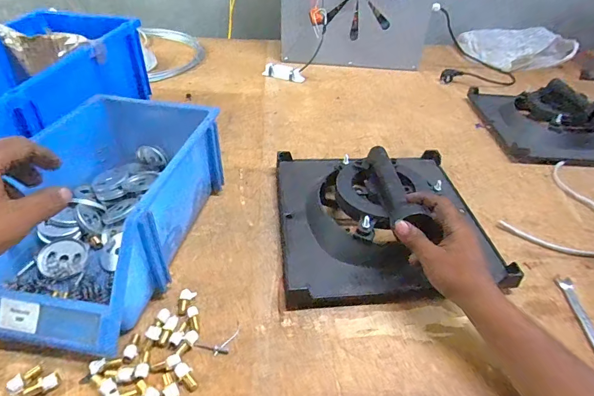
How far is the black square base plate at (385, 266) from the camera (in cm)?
54.4
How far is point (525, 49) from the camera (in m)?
1.194
